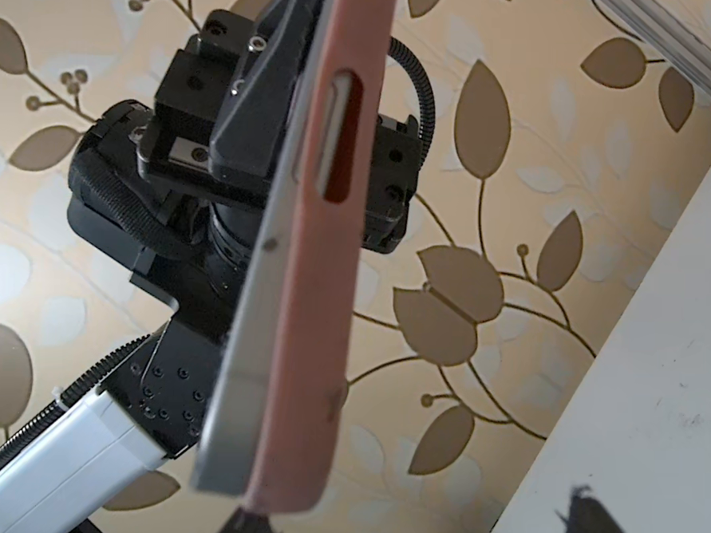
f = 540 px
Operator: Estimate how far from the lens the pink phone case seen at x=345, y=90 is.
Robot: 9.4 centimeters
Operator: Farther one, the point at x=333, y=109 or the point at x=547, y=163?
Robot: The point at x=547, y=163
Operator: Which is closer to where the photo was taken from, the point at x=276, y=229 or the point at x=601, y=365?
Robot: The point at x=276, y=229
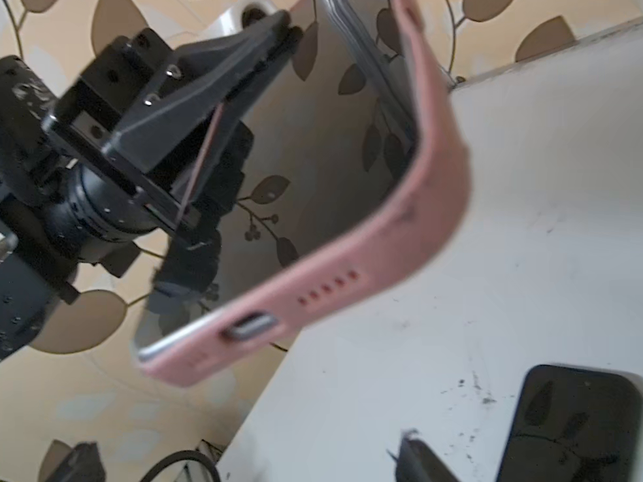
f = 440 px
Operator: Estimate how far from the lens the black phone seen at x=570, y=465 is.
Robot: 32.5 centimeters
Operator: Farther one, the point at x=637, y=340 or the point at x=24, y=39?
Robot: The point at x=24, y=39
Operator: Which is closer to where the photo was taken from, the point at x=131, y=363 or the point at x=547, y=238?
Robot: The point at x=547, y=238
